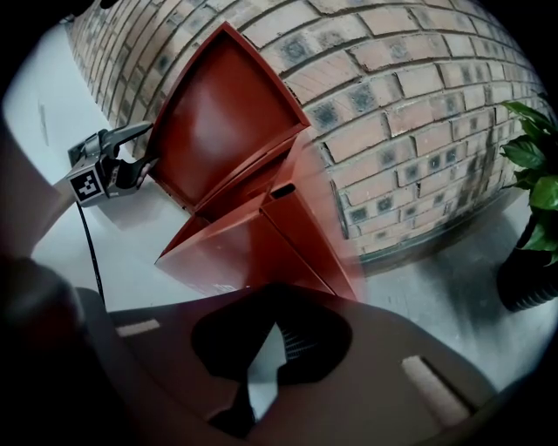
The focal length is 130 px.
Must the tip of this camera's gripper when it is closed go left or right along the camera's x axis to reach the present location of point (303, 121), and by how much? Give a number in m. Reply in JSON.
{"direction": "right", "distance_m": 0.044}

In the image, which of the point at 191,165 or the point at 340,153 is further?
the point at 191,165

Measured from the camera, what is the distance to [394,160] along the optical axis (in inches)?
8.30

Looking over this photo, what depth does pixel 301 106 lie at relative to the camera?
182 mm

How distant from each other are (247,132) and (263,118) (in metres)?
0.039

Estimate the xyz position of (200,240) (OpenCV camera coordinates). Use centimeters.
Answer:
(-6.6, 1.8, 10.0)

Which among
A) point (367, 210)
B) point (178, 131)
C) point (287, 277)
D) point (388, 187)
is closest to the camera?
point (287, 277)

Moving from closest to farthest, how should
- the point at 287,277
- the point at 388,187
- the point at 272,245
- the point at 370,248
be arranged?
the point at 272,245, the point at 287,277, the point at 388,187, the point at 370,248

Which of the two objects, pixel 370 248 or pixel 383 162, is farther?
pixel 370 248

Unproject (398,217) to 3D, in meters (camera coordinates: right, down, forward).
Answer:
(0.343, -0.005, 0.302)

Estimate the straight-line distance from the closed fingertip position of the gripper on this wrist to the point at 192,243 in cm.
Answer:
7.9

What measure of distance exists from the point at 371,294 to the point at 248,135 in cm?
63.6

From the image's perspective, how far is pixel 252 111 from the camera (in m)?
0.180

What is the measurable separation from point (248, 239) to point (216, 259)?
0.064 metres

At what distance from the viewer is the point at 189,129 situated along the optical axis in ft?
0.686

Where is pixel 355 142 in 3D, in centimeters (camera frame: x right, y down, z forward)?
(14.5, -14.6, 20.7)

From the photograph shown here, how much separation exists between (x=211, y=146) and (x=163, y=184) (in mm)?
232

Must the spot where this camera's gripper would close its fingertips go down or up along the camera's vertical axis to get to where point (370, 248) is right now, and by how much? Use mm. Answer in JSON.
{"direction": "down", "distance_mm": 51}

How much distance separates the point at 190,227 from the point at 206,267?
246 millimetres

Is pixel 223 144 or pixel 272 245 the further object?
pixel 223 144

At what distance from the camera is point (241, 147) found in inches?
8.94

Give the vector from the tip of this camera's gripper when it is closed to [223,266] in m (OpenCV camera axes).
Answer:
(-0.045, -0.009, 0.008)

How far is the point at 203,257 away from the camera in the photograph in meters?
0.113

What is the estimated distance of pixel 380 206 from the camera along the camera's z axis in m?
0.289

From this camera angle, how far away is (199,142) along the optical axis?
0.748ft

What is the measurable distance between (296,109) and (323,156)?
108 mm

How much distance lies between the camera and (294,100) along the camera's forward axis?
0.483 ft
